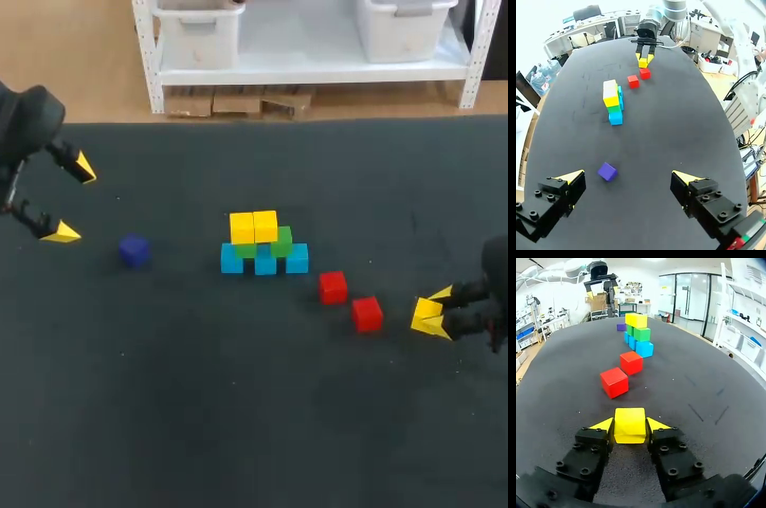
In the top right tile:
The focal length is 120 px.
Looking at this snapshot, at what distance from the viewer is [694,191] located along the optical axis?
66mm

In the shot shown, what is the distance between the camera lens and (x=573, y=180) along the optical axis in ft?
0.24

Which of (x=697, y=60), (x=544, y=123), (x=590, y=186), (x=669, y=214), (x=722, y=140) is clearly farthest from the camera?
(x=697, y=60)

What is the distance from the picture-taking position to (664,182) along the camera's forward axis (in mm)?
238

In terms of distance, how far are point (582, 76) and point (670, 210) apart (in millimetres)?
567

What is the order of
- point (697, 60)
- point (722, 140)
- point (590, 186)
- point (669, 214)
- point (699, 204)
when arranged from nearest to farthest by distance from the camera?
point (699, 204) < point (669, 214) < point (590, 186) < point (722, 140) < point (697, 60)

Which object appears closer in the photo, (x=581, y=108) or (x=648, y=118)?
(x=648, y=118)

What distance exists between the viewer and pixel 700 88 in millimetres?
381

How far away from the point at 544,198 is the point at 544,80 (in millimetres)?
2305

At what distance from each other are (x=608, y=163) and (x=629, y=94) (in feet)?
0.72

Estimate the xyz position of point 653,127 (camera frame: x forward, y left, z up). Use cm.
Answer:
(30.8, -3.2, -0.6)

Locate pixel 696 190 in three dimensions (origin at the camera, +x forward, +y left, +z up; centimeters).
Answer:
(6.5, -3.9, -4.3)

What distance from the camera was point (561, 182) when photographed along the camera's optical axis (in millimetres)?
61

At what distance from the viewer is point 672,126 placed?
0.31 meters

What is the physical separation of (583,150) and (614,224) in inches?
7.88

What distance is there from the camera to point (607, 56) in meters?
0.52

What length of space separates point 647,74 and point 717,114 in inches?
10.69

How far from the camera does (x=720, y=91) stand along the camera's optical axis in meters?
1.46

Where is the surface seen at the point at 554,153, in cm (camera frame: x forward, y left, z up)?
(27.2, 25.2, -8.4)

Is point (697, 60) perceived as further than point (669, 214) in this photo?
Yes

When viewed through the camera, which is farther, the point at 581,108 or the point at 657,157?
the point at 581,108

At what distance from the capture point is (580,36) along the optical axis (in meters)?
1.47

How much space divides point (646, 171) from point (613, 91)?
196 millimetres
